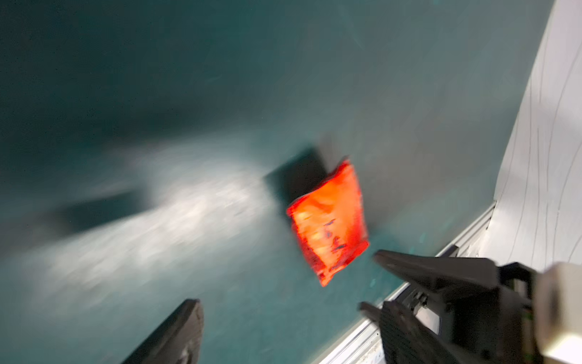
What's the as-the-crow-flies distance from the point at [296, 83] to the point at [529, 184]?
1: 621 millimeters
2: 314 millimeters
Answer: 1
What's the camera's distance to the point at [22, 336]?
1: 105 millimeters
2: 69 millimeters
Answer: 1
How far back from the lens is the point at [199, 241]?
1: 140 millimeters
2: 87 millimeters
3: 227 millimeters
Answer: 1
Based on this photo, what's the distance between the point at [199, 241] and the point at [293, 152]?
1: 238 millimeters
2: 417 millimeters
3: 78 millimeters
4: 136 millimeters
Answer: 3
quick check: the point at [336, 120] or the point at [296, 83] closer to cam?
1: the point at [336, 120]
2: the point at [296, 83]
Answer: 2
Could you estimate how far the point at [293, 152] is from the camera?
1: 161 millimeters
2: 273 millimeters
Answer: 1
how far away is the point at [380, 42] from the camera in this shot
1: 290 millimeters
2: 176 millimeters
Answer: 2
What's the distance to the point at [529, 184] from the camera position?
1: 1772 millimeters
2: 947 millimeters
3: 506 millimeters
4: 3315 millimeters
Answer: 3
